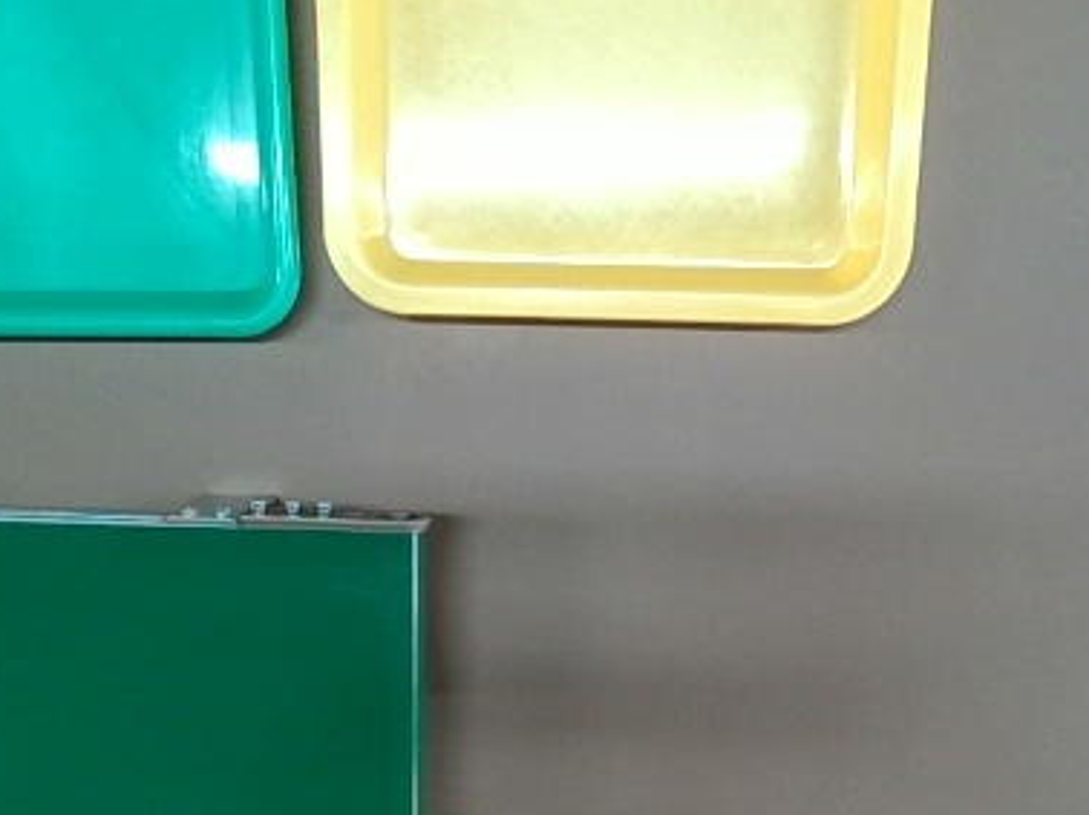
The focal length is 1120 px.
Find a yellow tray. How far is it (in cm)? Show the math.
Position in the image: (626, 99)
Endpoints: (324, 100), (923, 100)
Apparent span = 923 − 324 = 599 px
True span ≈ 26.6 cm
Distance = focal length × true span ÷ apparent span = 1120 × 26.6 ÷ 599 = 49.7 cm
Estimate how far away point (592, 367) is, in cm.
53.8
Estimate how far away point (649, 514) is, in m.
0.554
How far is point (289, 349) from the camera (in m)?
0.537
